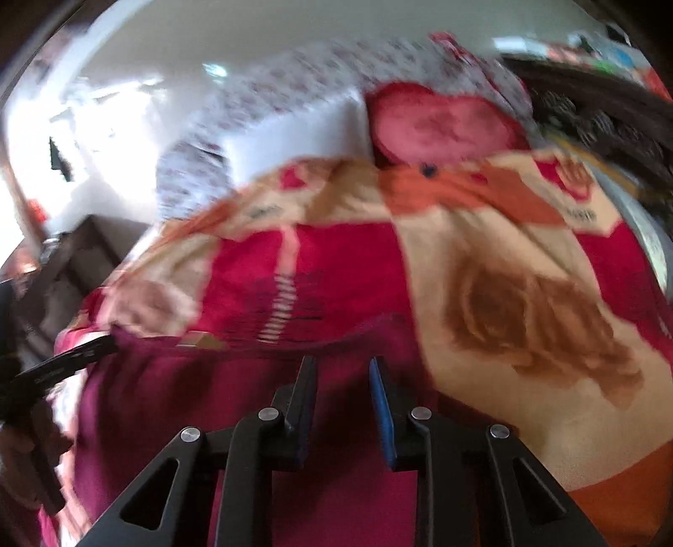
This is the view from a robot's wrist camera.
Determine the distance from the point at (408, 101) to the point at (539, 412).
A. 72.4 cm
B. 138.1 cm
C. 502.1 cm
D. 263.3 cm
A
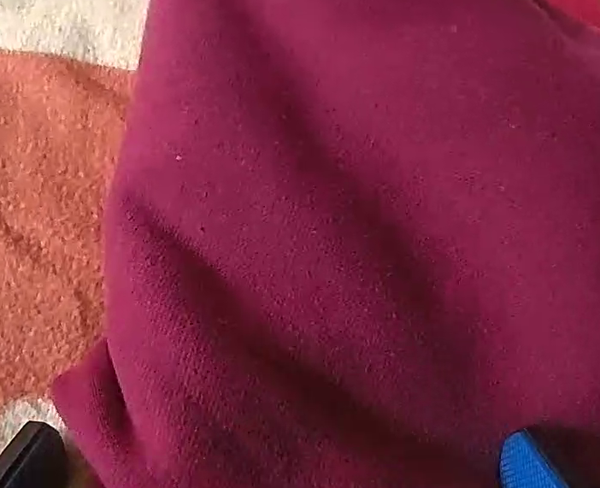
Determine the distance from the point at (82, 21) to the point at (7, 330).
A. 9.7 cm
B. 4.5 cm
A
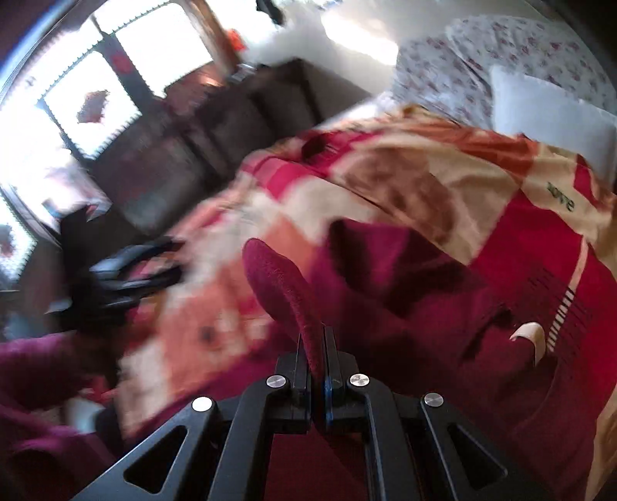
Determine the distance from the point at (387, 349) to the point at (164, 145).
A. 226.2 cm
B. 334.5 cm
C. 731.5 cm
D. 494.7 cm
A
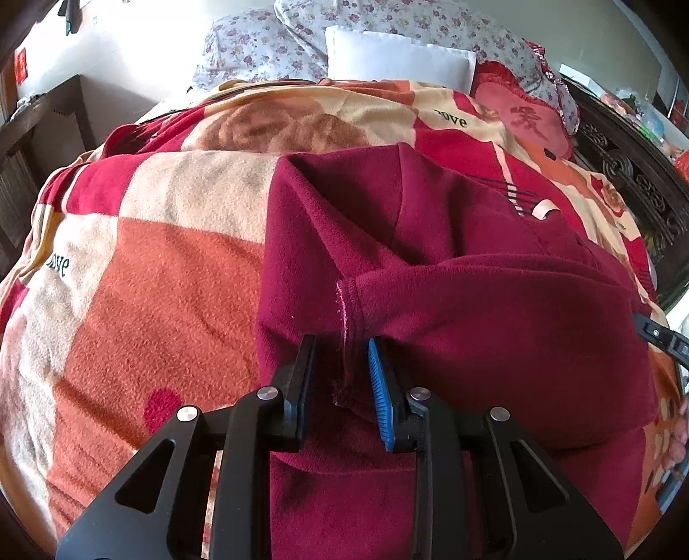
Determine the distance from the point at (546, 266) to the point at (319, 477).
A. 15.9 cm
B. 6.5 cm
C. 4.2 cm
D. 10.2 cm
A
